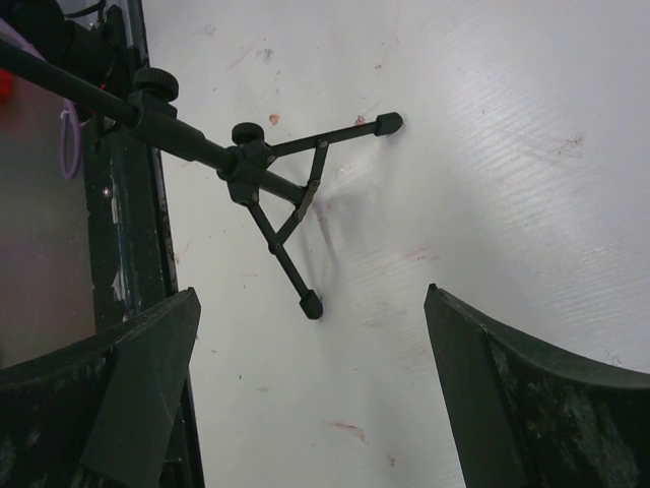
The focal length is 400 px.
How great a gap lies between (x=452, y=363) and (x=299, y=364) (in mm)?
212

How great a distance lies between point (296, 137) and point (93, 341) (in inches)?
11.21

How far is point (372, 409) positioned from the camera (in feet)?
0.91

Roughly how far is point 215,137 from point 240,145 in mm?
171

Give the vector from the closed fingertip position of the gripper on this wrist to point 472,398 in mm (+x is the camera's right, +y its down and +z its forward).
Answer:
(44, 20, -47)

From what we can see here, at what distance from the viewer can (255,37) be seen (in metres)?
0.41

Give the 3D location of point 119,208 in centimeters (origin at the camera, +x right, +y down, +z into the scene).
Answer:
(-25.4, -4.5, 48.3)

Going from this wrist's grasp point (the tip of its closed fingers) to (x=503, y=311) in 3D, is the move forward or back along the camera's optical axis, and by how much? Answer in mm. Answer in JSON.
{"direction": "forward", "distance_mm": 95}

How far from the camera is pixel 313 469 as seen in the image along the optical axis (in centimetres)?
29.3

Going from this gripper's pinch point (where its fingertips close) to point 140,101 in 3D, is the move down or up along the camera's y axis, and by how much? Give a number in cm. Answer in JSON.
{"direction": "up", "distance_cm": 8.9}

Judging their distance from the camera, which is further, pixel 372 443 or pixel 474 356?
pixel 372 443

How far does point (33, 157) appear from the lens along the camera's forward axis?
2.098 ft

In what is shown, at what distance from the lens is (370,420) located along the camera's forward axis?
10.89 inches

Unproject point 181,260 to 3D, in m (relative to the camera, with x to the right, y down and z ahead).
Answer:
(-0.150, 0.015, 0.406)

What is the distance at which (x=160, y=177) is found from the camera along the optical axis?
1.523 feet

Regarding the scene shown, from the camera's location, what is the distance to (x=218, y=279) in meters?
0.38

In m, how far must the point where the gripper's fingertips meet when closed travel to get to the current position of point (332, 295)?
0.16

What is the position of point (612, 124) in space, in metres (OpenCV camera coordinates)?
(0.166, -0.071, 0.230)

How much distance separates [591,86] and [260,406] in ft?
1.07

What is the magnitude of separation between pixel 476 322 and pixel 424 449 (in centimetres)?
18.7

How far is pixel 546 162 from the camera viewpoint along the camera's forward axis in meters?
0.24

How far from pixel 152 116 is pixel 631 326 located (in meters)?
0.27

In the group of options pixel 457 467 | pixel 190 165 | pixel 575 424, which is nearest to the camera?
pixel 575 424

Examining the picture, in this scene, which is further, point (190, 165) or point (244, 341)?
point (190, 165)

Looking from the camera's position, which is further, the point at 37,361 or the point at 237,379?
the point at 237,379

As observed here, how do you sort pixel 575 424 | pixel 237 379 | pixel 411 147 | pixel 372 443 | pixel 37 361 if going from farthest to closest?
pixel 237 379 → pixel 411 147 → pixel 372 443 → pixel 37 361 → pixel 575 424

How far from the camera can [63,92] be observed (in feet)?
0.54
